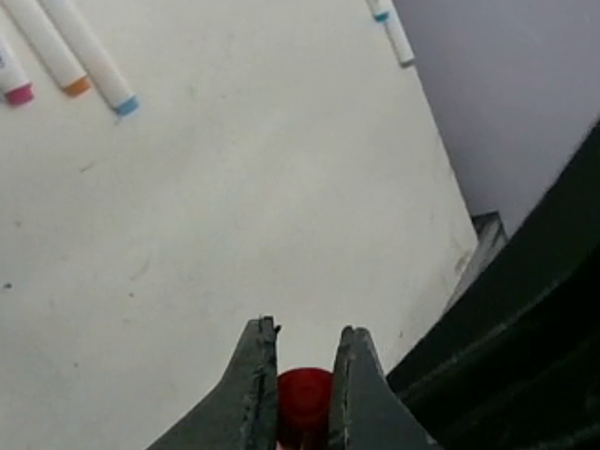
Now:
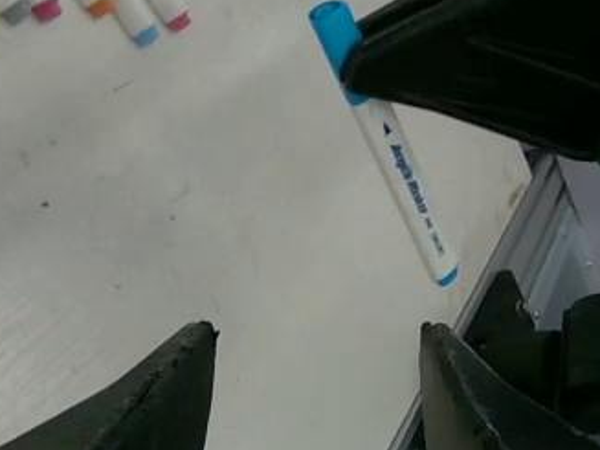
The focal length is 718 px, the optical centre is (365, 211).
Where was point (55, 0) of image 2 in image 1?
[28, 87]
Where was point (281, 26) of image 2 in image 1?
[243, 103]
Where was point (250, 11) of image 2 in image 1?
[215, 90]
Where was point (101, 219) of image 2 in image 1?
[63, 298]
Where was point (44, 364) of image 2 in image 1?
[0, 444]
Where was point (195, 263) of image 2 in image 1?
[152, 338]
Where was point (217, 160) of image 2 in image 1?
[177, 236]
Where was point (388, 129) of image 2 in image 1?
moved
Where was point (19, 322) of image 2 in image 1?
out of view
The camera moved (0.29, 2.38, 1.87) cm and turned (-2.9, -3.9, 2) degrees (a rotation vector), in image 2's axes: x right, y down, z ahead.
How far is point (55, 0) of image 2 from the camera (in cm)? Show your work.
Match in image 1: (28, 87)
Lens distortion: small
With the camera's turn undone = (28, 87) rotated by (2.9, 3.9, -2) degrees = (78, 64)
Shift in y = 64 − 0 = 64 px
Pixels from centre = 64 − 211 = -147 px
Depth = (focal length × move down − pixels from centre × move ahead) / shift = (718 × 2.38 − (-147) × 1.87) / 64 = (1708.84 − (-274.89)) / 64 = 1983.73 / 64 = 31.0 cm
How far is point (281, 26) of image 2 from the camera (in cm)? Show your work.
Match in image 1: (243, 103)
Lens distortion: small
With the camera's turn undone = (243, 103) rotated by (2.9, 3.9, -2) degrees = (288, 70)
Shift in y = 70 − 26 = 44 px
Pixels from centre = 70 − 211 = -141 px
Depth = (focal length × move down − pixels from centre × move ahead) / shift = (718 × 2.38 − (-141) × 1.87) / 44 = (1708.84 − (-263.67)) / 44 = 1972.51 / 44 = 44.8 cm
